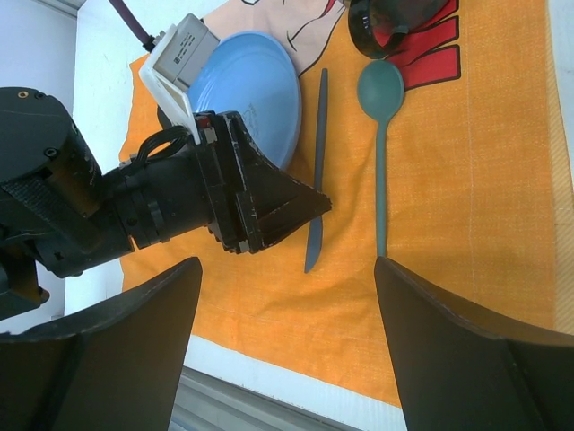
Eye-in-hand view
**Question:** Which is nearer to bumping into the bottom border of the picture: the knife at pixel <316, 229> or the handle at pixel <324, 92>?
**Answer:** The knife.

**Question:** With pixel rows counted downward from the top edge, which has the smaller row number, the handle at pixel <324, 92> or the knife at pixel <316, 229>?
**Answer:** The handle.

